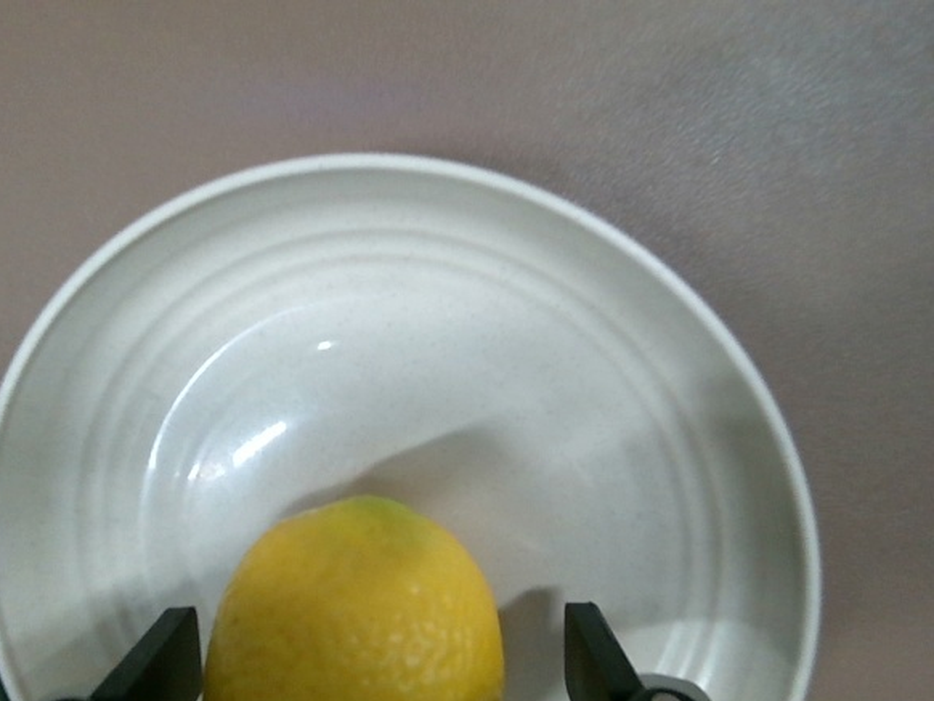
the plate at 426,332 L-R distance from jaws (cm) ... right 1.1
fingertip distance (the lemon) (cm) ... 5.2
Aim at the plate at 426,332 image vertical direction ... up
